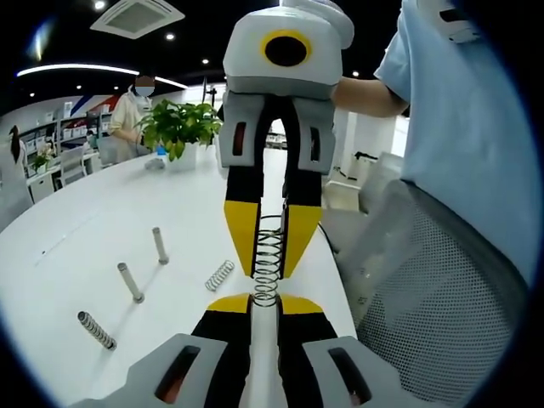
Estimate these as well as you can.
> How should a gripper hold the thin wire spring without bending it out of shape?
Gently, with a light, even squeeze.
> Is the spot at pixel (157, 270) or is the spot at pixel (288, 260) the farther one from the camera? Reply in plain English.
The farther one is the spot at pixel (157, 270).
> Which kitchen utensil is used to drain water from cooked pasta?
A colander.
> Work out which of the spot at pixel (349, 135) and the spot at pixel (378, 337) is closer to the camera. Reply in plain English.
I'd say the spot at pixel (378, 337).
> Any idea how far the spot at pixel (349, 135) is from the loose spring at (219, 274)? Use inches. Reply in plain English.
Roughly 185.4 inches.
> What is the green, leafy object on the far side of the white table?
It is a potted plant.
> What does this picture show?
Two grippers with yellow-tipped fingers meet at a metal spring above a white table holding small posts and another spring, with people and a plant in the background.
